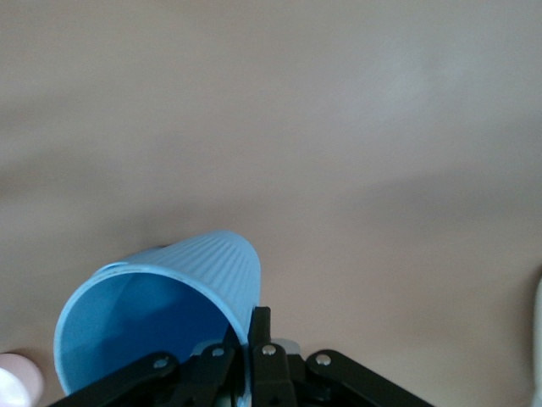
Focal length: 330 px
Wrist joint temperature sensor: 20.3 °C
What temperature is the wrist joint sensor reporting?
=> The wrist joint sensor is reporting 20.3 °C.
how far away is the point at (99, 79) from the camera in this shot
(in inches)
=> Roughly 17.5 inches
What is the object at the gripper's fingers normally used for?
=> Holding drinks
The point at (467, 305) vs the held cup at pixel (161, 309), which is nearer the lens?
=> The held cup at pixel (161, 309)
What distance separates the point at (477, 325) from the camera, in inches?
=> Roughly 19.2 inches
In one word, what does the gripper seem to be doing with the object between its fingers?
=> Grasping
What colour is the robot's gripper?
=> Black
